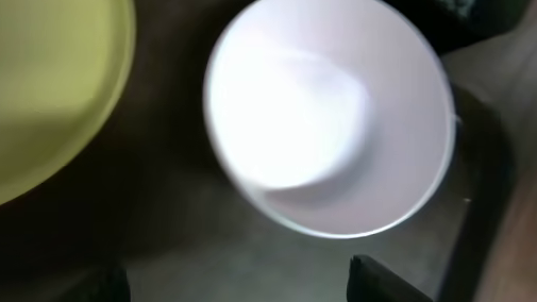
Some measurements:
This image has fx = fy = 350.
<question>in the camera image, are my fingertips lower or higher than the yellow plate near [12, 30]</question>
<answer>lower</answer>
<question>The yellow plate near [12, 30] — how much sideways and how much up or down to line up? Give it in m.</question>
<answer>0.115 m to the left / 0.051 m up</answer>
